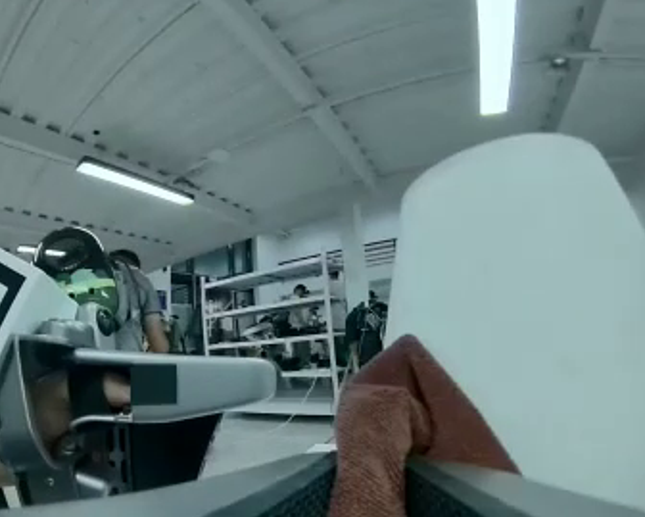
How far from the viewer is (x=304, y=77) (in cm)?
205.2

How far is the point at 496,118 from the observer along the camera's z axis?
2410 mm

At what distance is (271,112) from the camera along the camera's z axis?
2474 millimetres

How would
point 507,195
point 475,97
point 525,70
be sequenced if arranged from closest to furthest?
point 507,195 → point 525,70 → point 475,97

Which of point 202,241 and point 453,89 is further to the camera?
point 202,241

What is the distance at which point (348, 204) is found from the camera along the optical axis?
3676 millimetres

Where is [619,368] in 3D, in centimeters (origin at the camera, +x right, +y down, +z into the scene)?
(11.6, 3.8, 7.3)

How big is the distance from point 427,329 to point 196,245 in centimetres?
512.6

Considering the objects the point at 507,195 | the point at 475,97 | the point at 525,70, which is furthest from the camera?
the point at 475,97

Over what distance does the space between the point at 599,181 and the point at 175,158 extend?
344.2 cm

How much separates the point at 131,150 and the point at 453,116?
3.066 meters

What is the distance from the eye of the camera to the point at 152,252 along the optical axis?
479.7 cm

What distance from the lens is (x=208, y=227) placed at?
456.8 cm

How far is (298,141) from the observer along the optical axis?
2892 millimetres

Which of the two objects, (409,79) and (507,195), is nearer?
(507,195)

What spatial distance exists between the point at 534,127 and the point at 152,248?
220.52 inches

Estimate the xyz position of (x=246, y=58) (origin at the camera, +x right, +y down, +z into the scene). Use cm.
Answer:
(-55.8, -140.5, 192.0)

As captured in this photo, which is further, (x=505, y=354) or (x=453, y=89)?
(x=453, y=89)

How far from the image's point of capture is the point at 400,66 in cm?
198.8

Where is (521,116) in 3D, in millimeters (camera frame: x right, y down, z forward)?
(1811, -1448, 2321)

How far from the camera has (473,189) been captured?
13.4 centimetres

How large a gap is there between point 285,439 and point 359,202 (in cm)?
286.1

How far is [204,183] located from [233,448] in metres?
2.963
